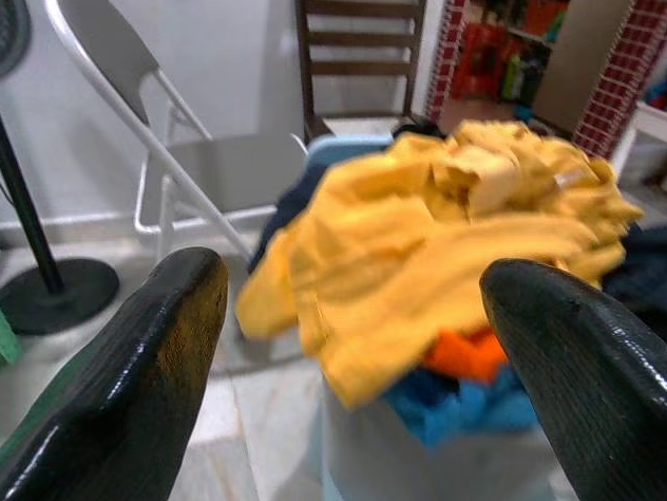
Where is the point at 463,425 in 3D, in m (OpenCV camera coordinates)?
(0.076, 0.102, 0.249)

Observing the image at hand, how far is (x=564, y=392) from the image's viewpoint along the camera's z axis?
7.4cm

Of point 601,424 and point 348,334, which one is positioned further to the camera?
point 348,334

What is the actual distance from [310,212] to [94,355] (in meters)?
0.270

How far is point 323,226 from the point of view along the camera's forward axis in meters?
0.314

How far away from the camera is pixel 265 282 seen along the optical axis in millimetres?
341

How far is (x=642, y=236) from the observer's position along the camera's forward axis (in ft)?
1.235

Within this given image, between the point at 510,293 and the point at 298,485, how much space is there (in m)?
0.851

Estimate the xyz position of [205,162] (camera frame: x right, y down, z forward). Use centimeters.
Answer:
(-28.5, -19.7, 96.1)

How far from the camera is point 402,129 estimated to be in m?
0.453

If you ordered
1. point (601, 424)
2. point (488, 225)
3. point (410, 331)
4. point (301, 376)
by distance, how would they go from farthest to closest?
1. point (301, 376)
2. point (488, 225)
3. point (410, 331)
4. point (601, 424)

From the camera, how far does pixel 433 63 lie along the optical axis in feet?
4.500

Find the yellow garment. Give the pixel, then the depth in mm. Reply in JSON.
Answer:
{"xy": [440, 232], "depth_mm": 305}

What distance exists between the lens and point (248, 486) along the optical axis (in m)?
0.805

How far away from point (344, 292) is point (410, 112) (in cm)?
113.2

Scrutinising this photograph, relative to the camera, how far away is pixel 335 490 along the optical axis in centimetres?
53.0

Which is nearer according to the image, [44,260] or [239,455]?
[239,455]
